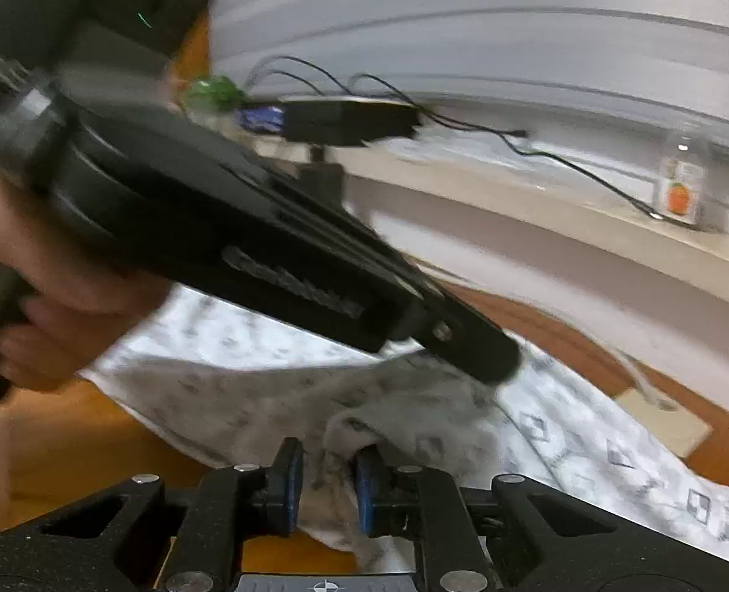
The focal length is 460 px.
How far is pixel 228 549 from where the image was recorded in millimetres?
61

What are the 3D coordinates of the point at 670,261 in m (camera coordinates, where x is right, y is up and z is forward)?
(0.202, 0.027, 0.259)

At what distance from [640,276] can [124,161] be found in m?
0.353

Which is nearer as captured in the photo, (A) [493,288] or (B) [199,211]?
(B) [199,211]

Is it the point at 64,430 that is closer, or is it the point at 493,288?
the point at 64,430

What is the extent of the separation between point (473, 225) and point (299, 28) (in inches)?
20.47

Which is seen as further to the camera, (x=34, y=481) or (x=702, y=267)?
(x=702, y=267)

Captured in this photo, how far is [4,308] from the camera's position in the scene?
0.111 meters

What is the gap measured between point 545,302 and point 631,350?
9.0 centimetres

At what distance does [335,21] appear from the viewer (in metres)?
0.629

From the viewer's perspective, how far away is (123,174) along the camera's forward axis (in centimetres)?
7.1

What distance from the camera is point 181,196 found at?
0.075 metres

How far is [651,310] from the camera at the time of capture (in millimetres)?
311

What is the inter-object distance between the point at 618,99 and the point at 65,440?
49.0cm

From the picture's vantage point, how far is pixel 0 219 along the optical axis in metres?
0.089

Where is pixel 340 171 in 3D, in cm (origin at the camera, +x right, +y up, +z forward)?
(-2.5, 14.0, 50.9)

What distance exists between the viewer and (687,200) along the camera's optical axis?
0.930ft

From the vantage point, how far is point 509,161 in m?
0.430

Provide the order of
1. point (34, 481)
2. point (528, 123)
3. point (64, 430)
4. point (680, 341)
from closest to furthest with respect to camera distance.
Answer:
1. point (34, 481)
2. point (64, 430)
3. point (680, 341)
4. point (528, 123)

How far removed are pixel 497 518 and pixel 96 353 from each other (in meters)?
0.121

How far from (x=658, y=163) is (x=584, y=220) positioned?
0.134m

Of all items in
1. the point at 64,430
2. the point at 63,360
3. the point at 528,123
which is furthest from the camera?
the point at 528,123

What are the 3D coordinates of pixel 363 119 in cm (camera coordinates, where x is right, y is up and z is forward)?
(0.1, 20.8, 52.4)
